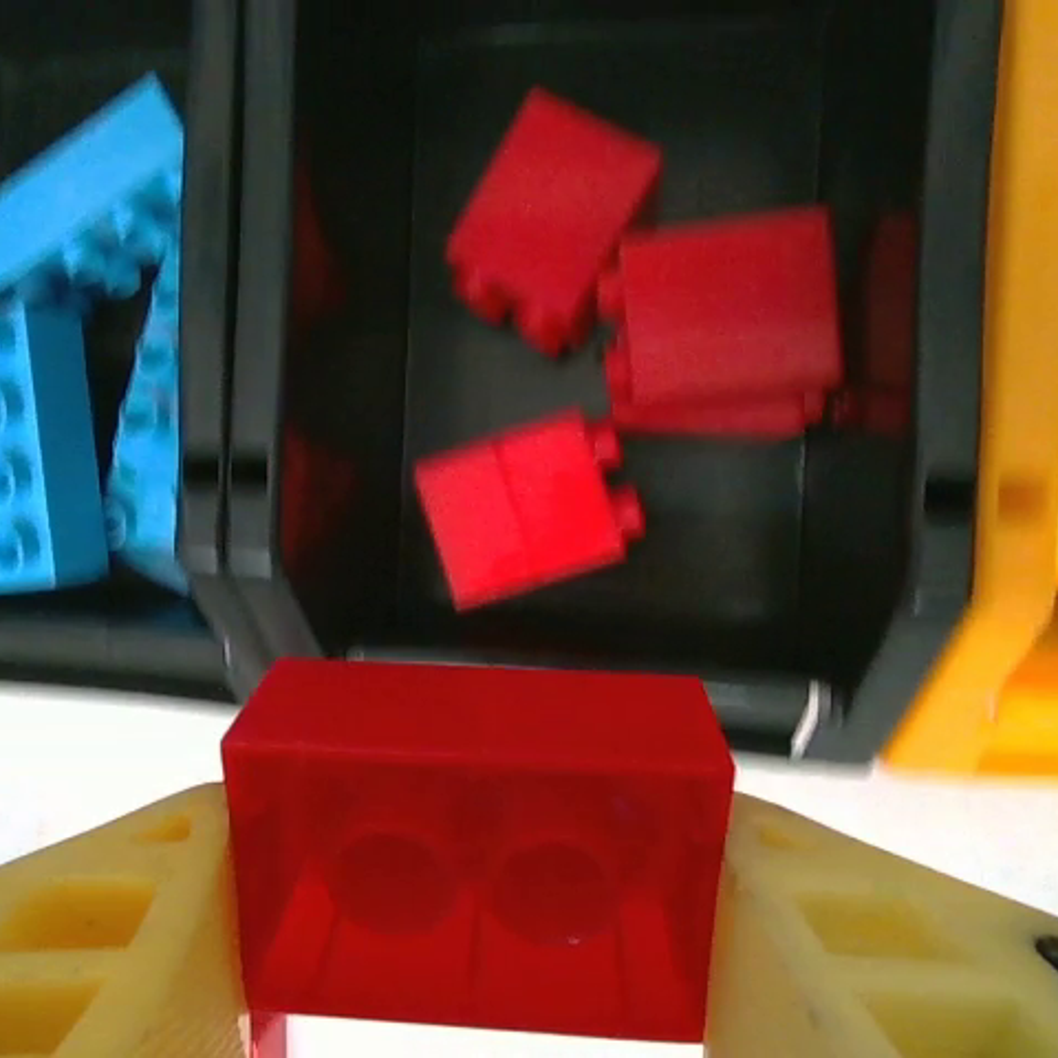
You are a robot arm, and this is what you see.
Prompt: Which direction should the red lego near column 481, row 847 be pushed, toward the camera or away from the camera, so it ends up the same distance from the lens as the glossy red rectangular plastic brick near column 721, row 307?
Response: away from the camera

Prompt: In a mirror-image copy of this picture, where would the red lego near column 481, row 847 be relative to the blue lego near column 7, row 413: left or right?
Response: left

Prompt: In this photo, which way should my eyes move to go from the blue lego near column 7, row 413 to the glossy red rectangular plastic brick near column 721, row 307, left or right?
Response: right

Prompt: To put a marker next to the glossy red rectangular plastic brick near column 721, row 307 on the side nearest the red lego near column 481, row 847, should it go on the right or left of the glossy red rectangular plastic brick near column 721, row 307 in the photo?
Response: left

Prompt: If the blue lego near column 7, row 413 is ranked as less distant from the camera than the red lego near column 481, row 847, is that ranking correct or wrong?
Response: wrong

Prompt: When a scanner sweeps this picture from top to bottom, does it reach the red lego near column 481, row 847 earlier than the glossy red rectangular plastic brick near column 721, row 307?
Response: no

